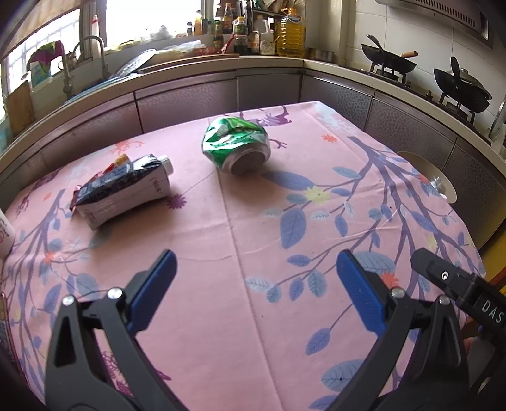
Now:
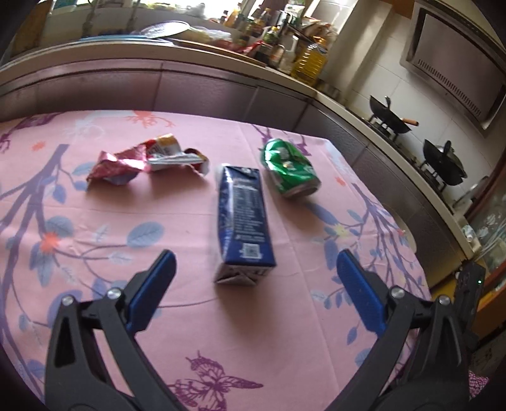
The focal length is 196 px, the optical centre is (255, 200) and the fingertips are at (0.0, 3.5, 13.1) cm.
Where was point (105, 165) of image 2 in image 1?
[76, 195]
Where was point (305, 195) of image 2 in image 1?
[261, 165]
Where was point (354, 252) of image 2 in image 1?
[337, 220]
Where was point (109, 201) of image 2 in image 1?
[84, 221]
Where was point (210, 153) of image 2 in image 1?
[176, 155]
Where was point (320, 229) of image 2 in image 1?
[279, 198]
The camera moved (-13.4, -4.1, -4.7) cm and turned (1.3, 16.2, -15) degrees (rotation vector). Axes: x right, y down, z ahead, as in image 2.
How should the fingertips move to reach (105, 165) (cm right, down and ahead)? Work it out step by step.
In image 1: (76, 195)
Lens distortion: too large to triangulate
Estimated depth ≈ 16.4 cm
Right of the camera ≈ -16.4 cm
Down from the camera ≈ -3.8 cm
Offset = (right, down, depth) - fingertips = (-16.4, -3.8, 16.4) - (0.0, 3.5, 13.1) = (-16.4, -7.3, 3.3) cm
Would closing now pinch that exact spot? no
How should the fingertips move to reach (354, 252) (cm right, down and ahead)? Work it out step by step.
In image 1: (337, 220)
Lens distortion: too large to triangulate
Estimated depth ≈ 27.6 cm
Right of the camera ≈ 15.6 cm
Down from the camera ≈ 8.2 cm
Offset = (right, down, depth) - fingertips = (15.6, 8.2, 27.6) - (0.0, 3.5, 13.1) = (15.6, 4.7, 14.5) cm
Would closing now pinch that exact spot? no
